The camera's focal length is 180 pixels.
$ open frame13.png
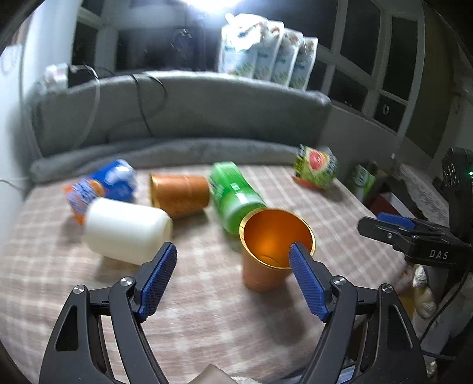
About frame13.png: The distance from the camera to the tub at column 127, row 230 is 163mm.
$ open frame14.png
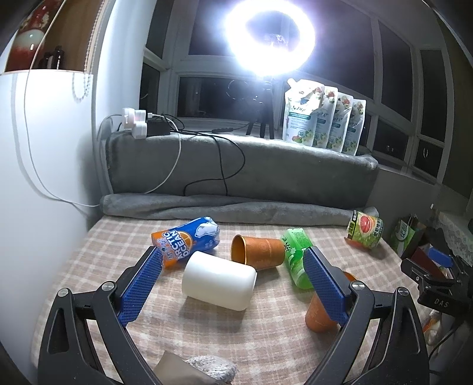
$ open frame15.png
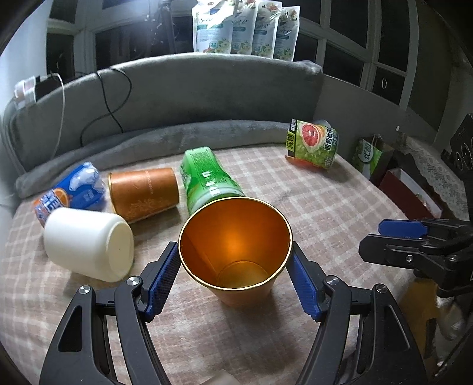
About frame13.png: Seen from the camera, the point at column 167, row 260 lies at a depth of 98mm.
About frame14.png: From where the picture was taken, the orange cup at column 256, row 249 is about 290mm away.
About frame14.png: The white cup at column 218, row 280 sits 221mm from the camera.
